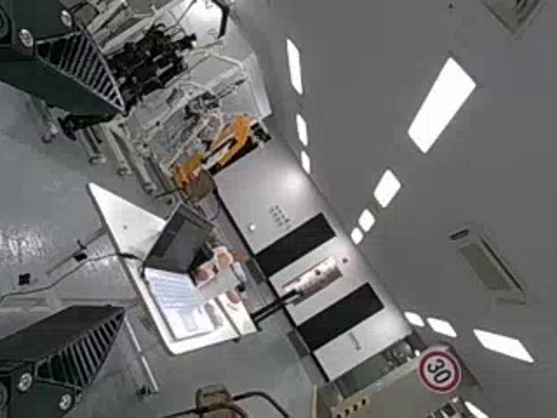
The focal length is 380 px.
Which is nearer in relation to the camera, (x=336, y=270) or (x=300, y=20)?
(x=300, y=20)

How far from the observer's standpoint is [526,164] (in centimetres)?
262.8

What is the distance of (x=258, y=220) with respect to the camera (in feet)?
29.318

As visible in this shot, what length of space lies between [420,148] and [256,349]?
3406 millimetres

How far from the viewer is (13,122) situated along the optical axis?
7.943 feet

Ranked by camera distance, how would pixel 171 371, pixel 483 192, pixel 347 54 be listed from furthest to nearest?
pixel 347 54 → pixel 483 192 → pixel 171 371

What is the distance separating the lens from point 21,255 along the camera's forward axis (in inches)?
71.19

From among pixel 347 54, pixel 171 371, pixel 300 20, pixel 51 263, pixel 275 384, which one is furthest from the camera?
pixel 275 384

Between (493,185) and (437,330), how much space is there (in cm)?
511.6

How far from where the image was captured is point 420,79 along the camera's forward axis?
3.151 meters

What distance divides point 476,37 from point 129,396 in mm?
2868

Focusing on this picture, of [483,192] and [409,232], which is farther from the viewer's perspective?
[409,232]

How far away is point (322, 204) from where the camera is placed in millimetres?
9149

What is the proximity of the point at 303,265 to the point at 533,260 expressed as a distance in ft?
20.391

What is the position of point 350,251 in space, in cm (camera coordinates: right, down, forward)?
(174.9, 104.3, 935.9)

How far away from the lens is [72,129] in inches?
123.98

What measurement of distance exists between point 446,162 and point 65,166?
3.282m

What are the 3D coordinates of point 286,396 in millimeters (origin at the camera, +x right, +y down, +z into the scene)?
(102, 2608, 5265)

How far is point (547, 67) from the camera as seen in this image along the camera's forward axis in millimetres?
2046

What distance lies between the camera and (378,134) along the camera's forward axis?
15.177ft

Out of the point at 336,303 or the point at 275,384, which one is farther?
the point at 336,303

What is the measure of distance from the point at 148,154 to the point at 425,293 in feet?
17.019

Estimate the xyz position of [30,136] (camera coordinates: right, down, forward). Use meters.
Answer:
(-1.742, -0.508, 2.543)
